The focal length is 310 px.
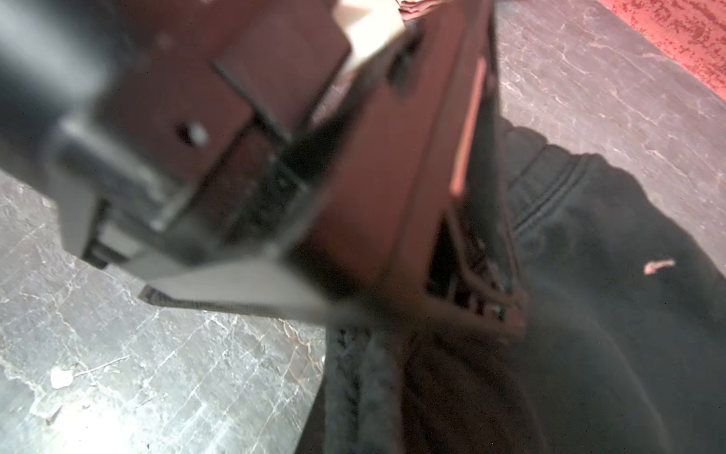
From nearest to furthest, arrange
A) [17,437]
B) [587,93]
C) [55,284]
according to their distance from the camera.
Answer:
[17,437], [55,284], [587,93]

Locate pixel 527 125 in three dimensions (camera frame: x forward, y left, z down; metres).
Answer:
(0.267, -0.138, -0.081)

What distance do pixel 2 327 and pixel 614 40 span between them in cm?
55.4

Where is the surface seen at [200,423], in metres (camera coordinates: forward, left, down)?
(0.140, 0.071, 0.080)

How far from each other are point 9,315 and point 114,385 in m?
0.058

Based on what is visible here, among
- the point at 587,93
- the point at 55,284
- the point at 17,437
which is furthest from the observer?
the point at 587,93

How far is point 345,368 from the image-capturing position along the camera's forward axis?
3.60 inches

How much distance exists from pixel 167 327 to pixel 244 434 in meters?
0.059

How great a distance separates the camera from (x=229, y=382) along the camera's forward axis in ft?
0.485

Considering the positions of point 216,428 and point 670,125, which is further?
point 670,125

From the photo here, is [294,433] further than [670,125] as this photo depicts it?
No

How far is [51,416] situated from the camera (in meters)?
0.129

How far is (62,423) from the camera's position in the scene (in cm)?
12.9

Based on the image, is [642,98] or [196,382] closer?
[196,382]

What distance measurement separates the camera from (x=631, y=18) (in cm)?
40.5

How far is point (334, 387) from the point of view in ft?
0.288

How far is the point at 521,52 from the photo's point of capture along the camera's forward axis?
311 mm

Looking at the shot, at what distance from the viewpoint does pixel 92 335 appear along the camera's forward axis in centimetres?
14.3

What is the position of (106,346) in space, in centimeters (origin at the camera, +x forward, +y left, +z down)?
(14.3, 11.7, 5.1)

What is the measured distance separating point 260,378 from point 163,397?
0.137 feet

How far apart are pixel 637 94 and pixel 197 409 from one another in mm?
443

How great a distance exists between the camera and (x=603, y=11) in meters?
0.383

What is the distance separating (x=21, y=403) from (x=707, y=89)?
0.606 metres
